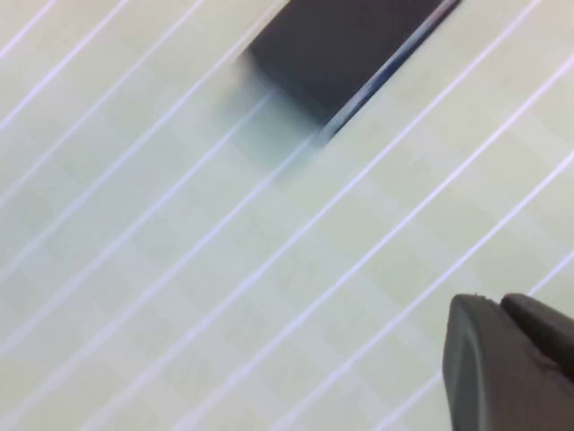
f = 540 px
### Is the distance from the camera to the point at [552, 266] smaller than the distance from the camera to the point at [147, 145]?
yes

### Which of the case at [341, 46] and the point at [178, 253] is the camera farther from?
point at [178, 253]

### What's the distance between the case at [341, 46] and the point at [234, 218]? Answer in centimeters.
12.4

### The point at [309, 202] — depth? Answer in centimeters.
34.1

### What is the direct line distance between the point at [552, 266] and the point at [147, 145]? Answer in centimeters.
26.0

### Depth to the point at [456, 285], please. Answer in centimeters.
31.5

### Please report the distance between the lens and the point at [135, 314]. Answer in centimeters.
35.6

### what depth is the point at [234, 218] at
Answer in centimeters.
34.9

